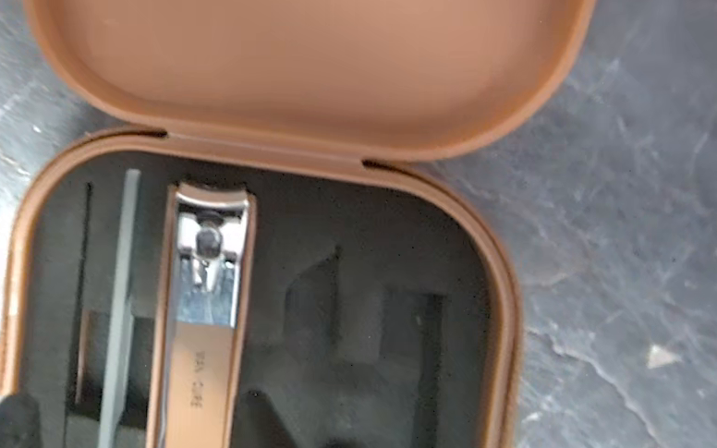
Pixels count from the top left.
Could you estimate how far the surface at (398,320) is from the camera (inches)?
5.9
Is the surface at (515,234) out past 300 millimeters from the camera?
no
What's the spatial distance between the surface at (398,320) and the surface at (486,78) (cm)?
5.1
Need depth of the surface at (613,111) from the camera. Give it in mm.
163
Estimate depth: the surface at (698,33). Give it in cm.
16.3
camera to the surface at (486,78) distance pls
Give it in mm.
137
